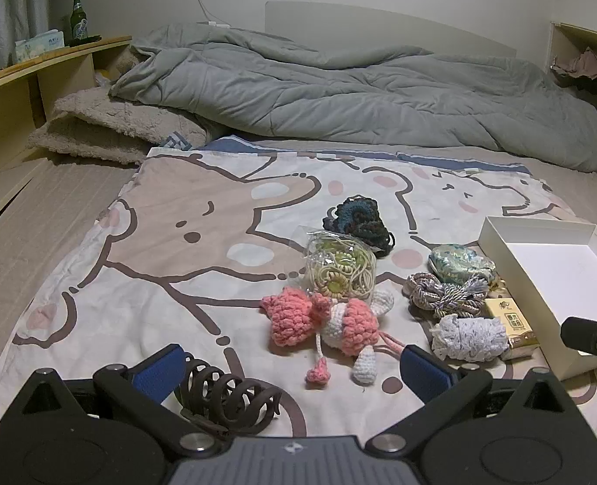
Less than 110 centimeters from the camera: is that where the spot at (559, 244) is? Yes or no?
Yes

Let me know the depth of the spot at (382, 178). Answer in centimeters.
60.4 centimeters

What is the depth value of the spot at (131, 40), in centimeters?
103.5 centimeters

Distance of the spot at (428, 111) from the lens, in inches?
32.6 inches

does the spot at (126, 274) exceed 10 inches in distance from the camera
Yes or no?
Yes

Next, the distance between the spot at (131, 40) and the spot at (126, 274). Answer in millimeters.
1218 millimeters

